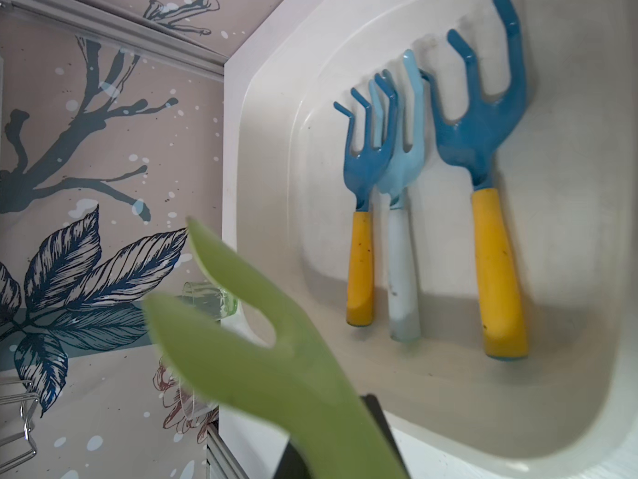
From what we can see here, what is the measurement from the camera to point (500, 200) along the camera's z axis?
20.9 cm

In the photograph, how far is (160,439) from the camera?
0.661 metres

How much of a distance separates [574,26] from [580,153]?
0.237 ft

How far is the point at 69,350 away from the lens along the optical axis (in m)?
0.576

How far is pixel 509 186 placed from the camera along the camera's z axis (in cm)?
20.5

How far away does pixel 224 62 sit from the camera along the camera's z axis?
0.672 m

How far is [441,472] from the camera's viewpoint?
0.250 metres

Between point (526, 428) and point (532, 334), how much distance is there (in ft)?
0.217

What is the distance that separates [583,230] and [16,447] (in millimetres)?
807

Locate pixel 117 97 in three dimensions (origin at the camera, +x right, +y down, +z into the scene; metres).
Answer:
(-0.371, -0.247, 0.596)

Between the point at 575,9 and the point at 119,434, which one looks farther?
the point at 119,434

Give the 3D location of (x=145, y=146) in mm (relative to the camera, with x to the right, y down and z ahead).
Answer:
(-335, -170, 625)

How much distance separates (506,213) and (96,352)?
69.3 centimetres

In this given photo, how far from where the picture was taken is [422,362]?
237 mm

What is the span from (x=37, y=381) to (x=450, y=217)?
695 millimetres

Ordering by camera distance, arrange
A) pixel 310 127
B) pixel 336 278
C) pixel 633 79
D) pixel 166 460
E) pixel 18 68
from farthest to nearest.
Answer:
pixel 166 460 → pixel 18 68 → pixel 310 127 → pixel 336 278 → pixel 633 79

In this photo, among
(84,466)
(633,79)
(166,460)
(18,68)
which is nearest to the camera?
(633,79)

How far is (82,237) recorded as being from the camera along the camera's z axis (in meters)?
0.578

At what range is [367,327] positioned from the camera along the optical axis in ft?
1.011

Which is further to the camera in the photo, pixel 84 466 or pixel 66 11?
pixel 84 466

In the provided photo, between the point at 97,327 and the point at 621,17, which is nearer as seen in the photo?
the point at 621,17

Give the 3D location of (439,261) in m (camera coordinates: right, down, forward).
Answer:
(0.098, 0.016, 0.246)

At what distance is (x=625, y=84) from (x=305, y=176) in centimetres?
30.3
